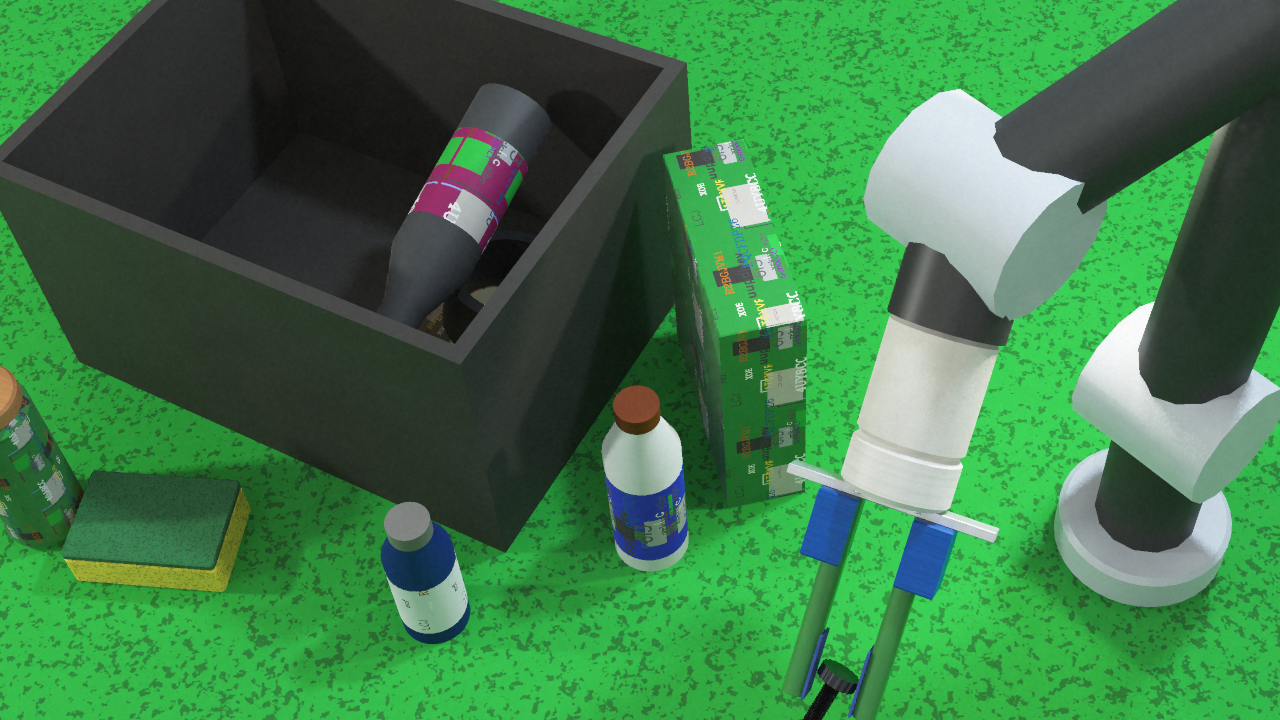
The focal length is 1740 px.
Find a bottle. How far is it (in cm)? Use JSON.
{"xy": [424, 575], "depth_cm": 113.5}
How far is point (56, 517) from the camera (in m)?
1.250
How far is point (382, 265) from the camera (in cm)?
141.8
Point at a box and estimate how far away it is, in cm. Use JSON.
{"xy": [737, 321], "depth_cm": 110.5}
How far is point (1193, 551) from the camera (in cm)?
116.6
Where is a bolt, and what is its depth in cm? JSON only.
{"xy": [833, 685], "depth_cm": 97.8}
